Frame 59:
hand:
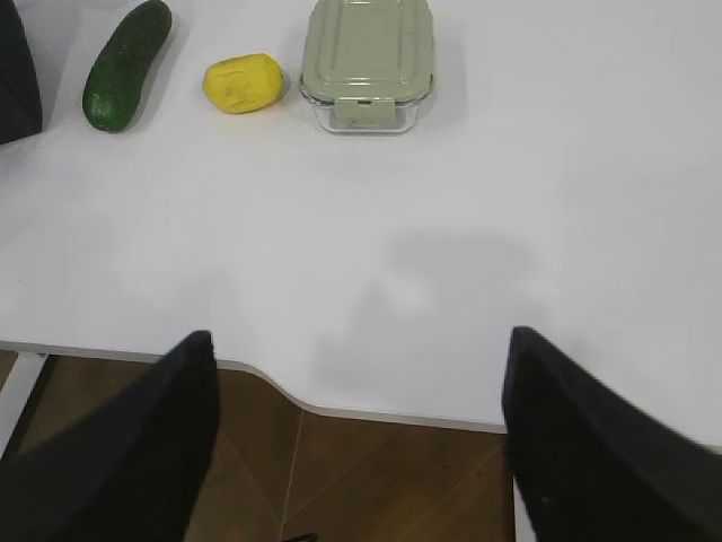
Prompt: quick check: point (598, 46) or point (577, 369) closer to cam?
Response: Point (577, 369).

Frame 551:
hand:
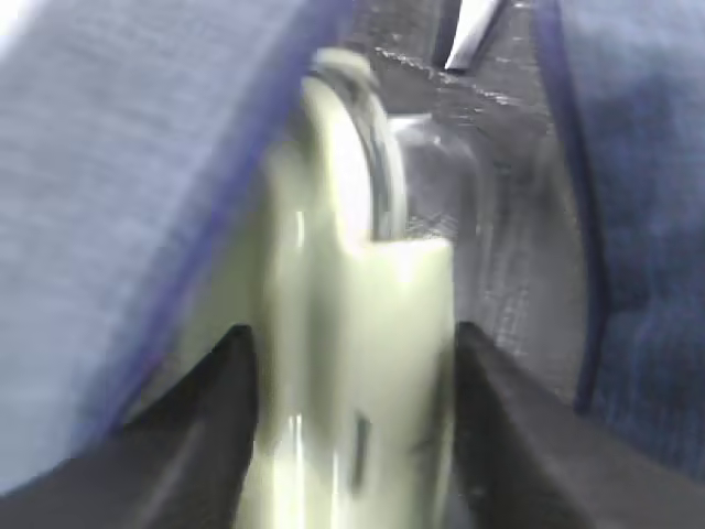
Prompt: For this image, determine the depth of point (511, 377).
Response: 9.2 cm.

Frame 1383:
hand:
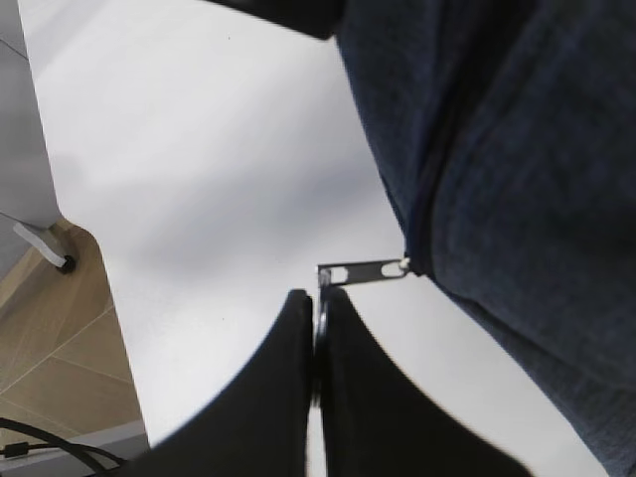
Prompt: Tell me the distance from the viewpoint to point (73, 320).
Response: 132.8 cm.

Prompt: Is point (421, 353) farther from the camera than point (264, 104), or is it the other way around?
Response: Point (264, 104).

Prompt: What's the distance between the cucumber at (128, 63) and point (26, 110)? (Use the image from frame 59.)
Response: 9.3 cm.

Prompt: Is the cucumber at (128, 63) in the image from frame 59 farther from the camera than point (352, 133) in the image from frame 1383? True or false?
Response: True.

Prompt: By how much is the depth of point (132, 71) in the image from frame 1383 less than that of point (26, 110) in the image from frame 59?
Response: 9.0 cm.

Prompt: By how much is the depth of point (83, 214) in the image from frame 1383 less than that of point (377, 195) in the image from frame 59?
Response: 9.7 cm.

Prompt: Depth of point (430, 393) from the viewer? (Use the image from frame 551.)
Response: 9.9 cm.

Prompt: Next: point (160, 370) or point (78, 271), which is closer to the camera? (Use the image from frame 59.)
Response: Point (160, 370).

